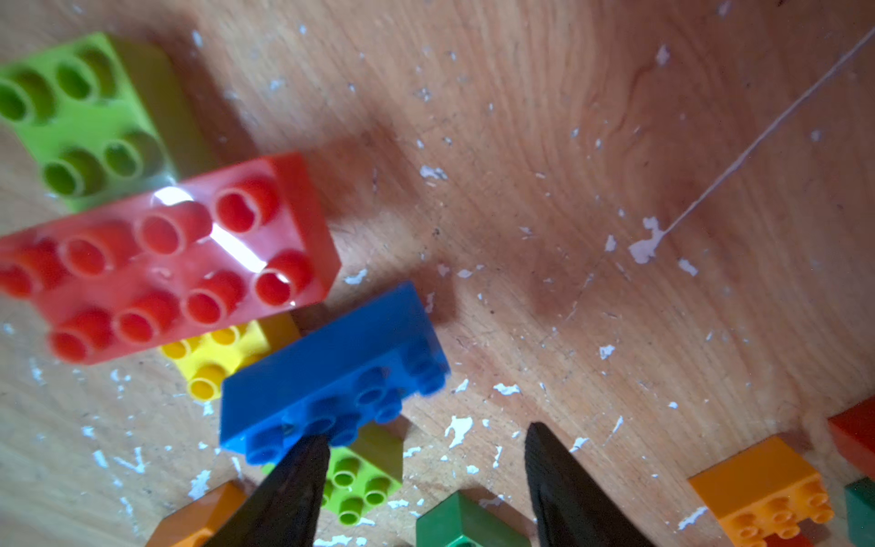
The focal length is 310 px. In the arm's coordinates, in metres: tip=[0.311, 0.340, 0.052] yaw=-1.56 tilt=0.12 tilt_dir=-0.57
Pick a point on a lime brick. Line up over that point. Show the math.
Lime brick: pixel (95, 110)
Where the gripper would land: (425, 364)
Offset right in the image ≈ -0.079 m
Offset up in the image ≈ 0.088 m
Image right, in the arm's axes = (cos(yaw), sin(yaw)) = (cos(-1.56), sin(-1.56)) = (0.011, -1.000)
Image up, in the arm's axes = (-sin(yaw), cos(yaw)) = (1.000, 0.011)
Move = offset right × image right + offset up × image up = -0.079 × (0.011, -1.000) + 0.088 × (1.000, 0.011) = (0.087, 0.080) m
Goal = tip + move = (0.311, 0.340) + (0.087, 0.080) = (0.398, 0.420) m
Length of the move = √(0.087² + 0.080²) = 0.118 m
Lined up before the move (within 0.02 m)? 0.118 ≥ 0.02, so no
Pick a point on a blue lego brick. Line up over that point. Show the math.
Blue lego brick: pixel (335, 382)
Where the gripper would land: (425, 364)
Offset right in the image ≈ -0.028 m
Offset up in the image ≈ 0.020 m (measured in the arm's xy plane; from this camera angle, the point appears below the landing spot)
Image right, in the arm's axes = (cos(yaw), sin(yaw)) = (cos(-1.56), sin(-1.56)) = (0.011, -1.000)
Image up, in the arm's axes = (-sin(yaw), cos(yaw)) = (1.000, 0.011)
Move = offset right × image right + offset up × image up = -0.028 × (0.011, -1.000) + 0.020 × (1.000, 0.011) = (0.020, 0.028) m
Goal = tip + move = (0.311, 0.340) + (0.020, 0.028) = (0.331, 0.368) m
Length of the move = √(0.020² + 0.028²) = 0.034 m
Lined up before the move (within 0.02 m)? 0.034 ≥ 0.02, so no
